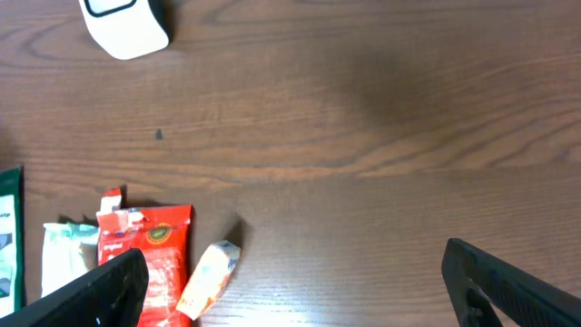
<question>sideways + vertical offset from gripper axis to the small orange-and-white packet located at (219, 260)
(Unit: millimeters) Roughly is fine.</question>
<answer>It's 72 mm left and 147 mm down.</answer>
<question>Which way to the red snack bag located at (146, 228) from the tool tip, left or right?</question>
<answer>Left!</answer>
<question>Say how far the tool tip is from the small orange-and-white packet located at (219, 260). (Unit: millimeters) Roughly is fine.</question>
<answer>Close to 230 mm.</answer>
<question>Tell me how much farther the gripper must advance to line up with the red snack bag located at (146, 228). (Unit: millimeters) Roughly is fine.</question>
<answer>215 mm.</answer>
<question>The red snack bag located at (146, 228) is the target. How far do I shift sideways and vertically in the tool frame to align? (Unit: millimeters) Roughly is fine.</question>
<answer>The gripper should go 171 mm left and 148 mm down.</answer>
